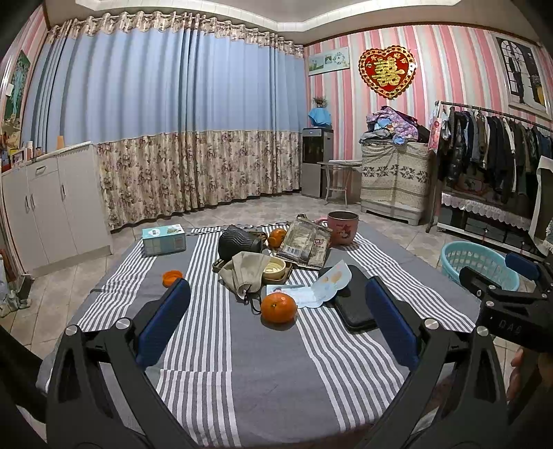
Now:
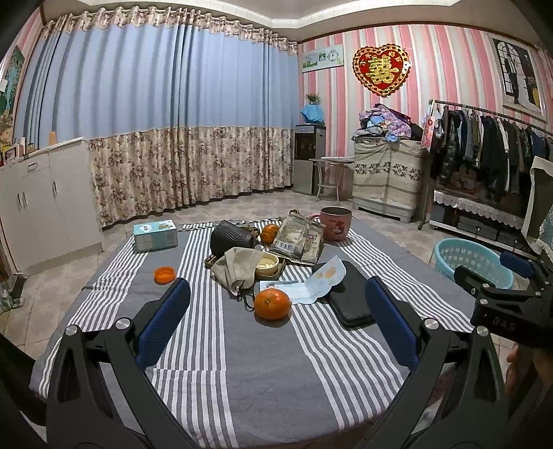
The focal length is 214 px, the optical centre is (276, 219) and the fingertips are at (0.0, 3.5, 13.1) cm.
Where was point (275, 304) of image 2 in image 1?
[280, 307]
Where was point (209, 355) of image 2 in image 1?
[216, 356]
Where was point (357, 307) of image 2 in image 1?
[362, 311]
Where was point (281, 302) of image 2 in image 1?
[286, 305]
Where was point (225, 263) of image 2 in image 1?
[232, 267]
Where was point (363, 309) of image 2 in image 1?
[367, 313]
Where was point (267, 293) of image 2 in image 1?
[274, 297]
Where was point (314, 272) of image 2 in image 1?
[321, 276]
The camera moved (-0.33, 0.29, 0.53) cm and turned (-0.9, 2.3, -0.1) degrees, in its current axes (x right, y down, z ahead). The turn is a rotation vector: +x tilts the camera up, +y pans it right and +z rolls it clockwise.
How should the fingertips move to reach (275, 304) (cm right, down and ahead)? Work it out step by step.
Match in image 1: (280, 307)
Lens distortion: small
Corrected for the turn = (280, 307) rotated by (0.9, -2.3, 0.1) degrees = (271, 303)
Shift in x = 271 - 275 = -4 px, too small to triangulate
Estimated depth ~ 26.2 cm
Right of the camera ~ -0.2 cm
Down from the camera ~ 10.9 cm
Offset = (right, down, depth) - fingertips = (-0.2, 10.9, 26.2) - (0.0, 3.5, 13.1) = (-0.2, 7.4, 13.1) cm
If I closed now, would that point be between the fingertips? no
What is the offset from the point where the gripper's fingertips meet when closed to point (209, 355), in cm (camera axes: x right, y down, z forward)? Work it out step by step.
Match in image 1: (216, 356)
Lens distortion: too large to triangulate
Estimated depth ~ 20.4 cm
Right of the camera ~ -7.8 cm
Down from the camera ~ 15.8 cm
Offset = (right, down, depth) - fingertips = (-7.8, 15.8, 20.4) - (0.0, 3.5, 13.1) = (-7.8, 12.3, 7.3) cm
If I closed now, would that point be between the fingertips? no
